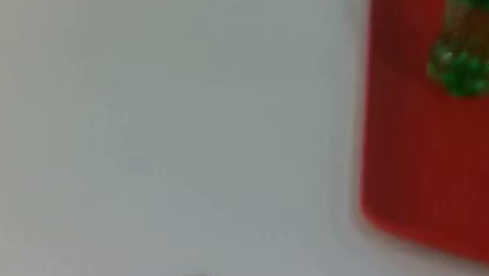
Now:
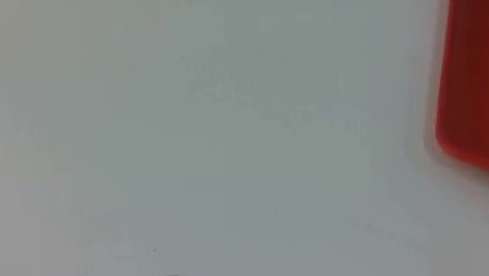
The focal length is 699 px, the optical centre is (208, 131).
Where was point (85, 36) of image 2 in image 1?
[17, 124]
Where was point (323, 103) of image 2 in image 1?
[254, 183]
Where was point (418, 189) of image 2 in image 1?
[347, 264]
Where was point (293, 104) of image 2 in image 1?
[224, 185]
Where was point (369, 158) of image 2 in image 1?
[300, 235]
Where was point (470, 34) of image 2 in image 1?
[386, 113]
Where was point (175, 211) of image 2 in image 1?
out of view
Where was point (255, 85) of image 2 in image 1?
[187, 167]
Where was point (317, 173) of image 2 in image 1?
[250, 252]
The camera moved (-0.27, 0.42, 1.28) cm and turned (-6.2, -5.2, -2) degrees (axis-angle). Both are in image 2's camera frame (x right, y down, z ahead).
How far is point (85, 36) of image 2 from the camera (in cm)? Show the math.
Match in image 1: (17, 124)
Lens distortion: small
With the camera's turn undone = (17, 124) rotated by (6.2, 5.2, 2) degrees = (84, 43)
Disparity in y = 43 - 36 = 7 px, too small to triangulate
Estimated depth ≈ 58.6 cm
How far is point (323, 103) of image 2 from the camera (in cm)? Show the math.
Match in image 1: (254, 183)
Lens distortion: small
With the camera's turn undone = (254, 183) rotated by (6.2, 5.2, 2) degrees = (318, 110)
Disparity in y = 110 - 103 = 7 px, too small to triangulate
Estimated depth ≈ 52.4 cm
